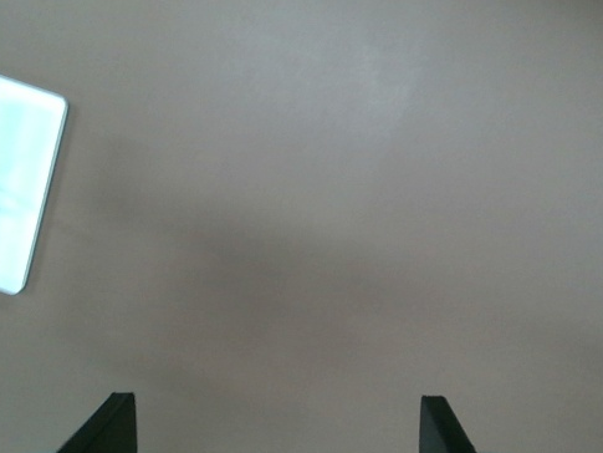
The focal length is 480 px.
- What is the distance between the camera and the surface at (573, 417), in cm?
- The surface at (573, 417) sits about 59.4cm away.
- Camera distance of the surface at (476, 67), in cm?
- 52.1cm, roughly.
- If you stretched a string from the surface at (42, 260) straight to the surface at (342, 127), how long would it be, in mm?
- Around 386mm, point to point.
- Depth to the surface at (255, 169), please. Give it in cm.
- 54.9cm or so.
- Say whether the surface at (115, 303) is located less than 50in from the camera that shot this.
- Yes
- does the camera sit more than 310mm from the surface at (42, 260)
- Yes
